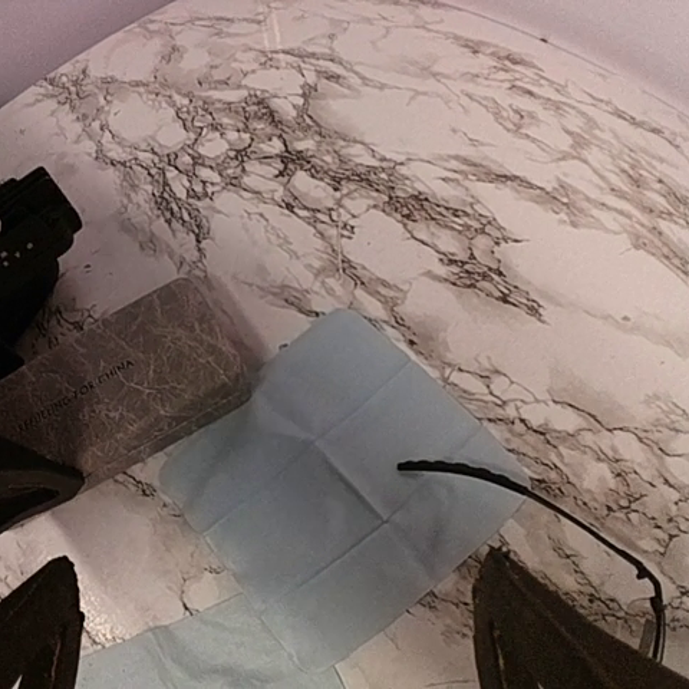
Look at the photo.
Q1. How far to the side of the end effector does the pale blue fabric cloth at 333,538 lie? Give it in millimeters. Digits only. Positive means right.
A1. 26

Q2. Report the depth value at the pale blue fabric cloth at 333,538. Give it in millimeters. Digits only.
A2. 207

